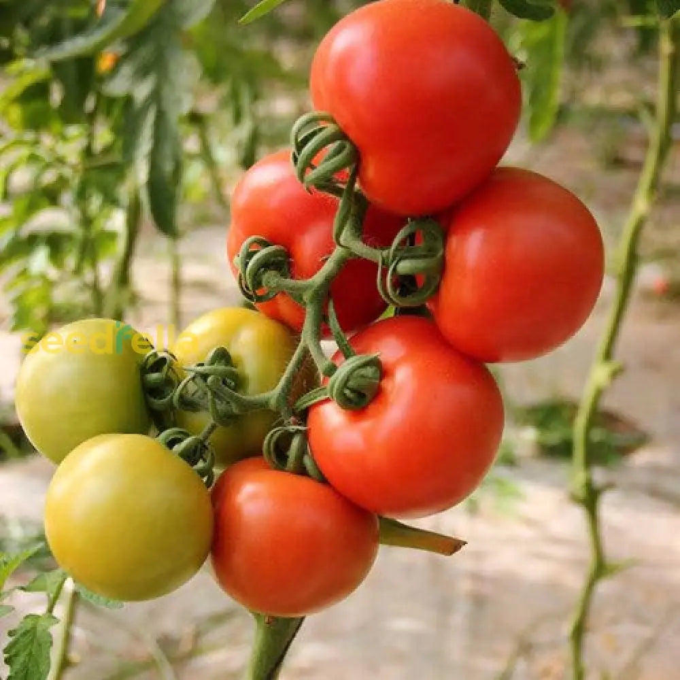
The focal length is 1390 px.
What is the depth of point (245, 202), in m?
0.54
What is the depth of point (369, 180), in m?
0.49
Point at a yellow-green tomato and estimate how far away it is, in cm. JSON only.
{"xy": [128, 517], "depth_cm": 50.7}
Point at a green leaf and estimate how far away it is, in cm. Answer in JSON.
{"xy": [543, 71], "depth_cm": 103.1}
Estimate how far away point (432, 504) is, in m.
0.51
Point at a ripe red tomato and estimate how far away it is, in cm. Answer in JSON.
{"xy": [411, 425], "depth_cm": 49.7}
